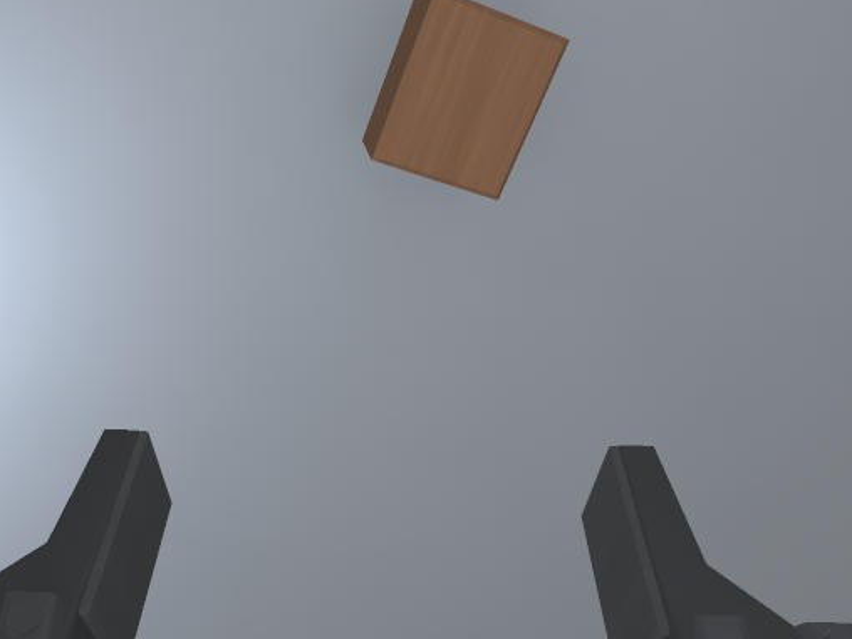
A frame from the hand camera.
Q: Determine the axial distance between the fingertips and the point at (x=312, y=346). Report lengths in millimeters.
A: 56 mm.
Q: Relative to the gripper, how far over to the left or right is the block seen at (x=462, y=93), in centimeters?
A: Right by 1.6 cm.
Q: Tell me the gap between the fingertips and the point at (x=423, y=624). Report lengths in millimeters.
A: 141 mm.
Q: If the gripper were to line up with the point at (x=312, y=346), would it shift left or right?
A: Left.
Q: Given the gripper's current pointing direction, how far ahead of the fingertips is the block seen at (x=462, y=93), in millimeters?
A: 63 mm.
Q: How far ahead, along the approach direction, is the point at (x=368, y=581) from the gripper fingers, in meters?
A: 0.033 m.
